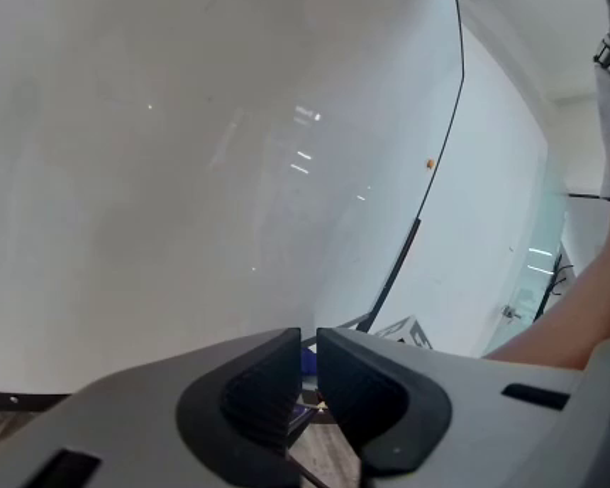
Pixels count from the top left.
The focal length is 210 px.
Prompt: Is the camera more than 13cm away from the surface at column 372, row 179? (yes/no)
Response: Yes.

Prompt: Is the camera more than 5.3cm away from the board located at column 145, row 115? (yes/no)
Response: Yes.

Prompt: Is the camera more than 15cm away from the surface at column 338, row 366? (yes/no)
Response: No.

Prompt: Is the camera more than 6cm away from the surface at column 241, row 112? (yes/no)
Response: Yes.

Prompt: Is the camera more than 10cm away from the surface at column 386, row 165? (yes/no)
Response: Yes.

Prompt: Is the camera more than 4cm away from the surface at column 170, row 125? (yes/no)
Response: Yes.

